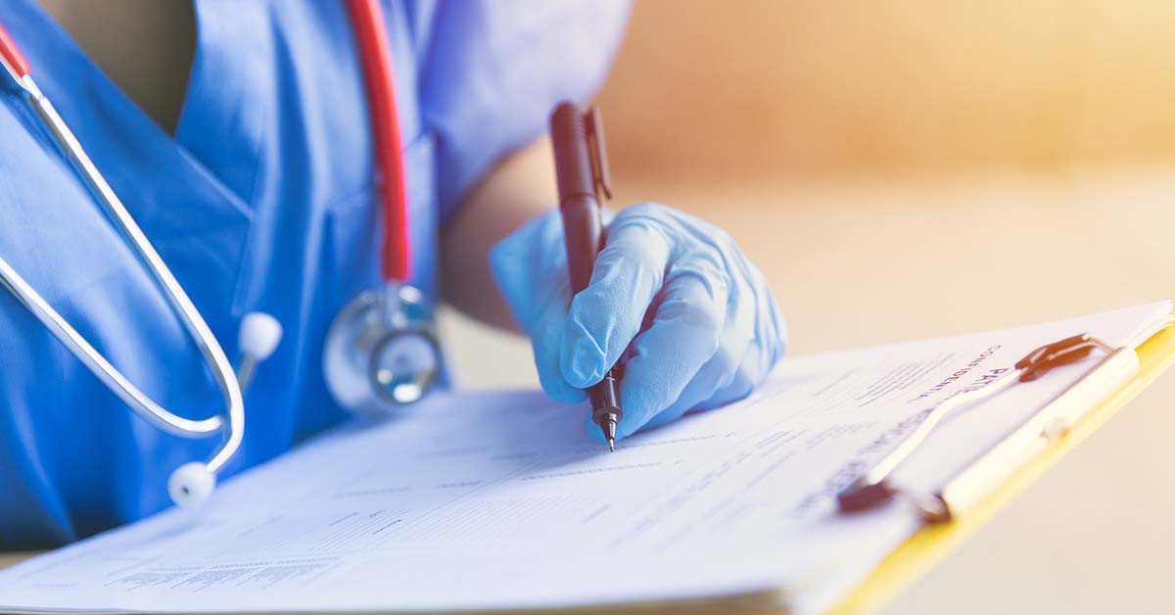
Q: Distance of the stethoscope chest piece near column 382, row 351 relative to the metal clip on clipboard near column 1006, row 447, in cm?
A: 28.5 cm
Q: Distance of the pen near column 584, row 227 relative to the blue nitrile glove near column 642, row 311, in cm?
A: 5.1 cm
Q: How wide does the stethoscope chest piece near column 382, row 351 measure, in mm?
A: 51 mm
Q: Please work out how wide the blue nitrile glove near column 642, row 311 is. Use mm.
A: 106 mm
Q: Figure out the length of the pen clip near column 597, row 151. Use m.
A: 0.036 m
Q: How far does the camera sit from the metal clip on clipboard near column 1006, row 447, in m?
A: 0.333 m
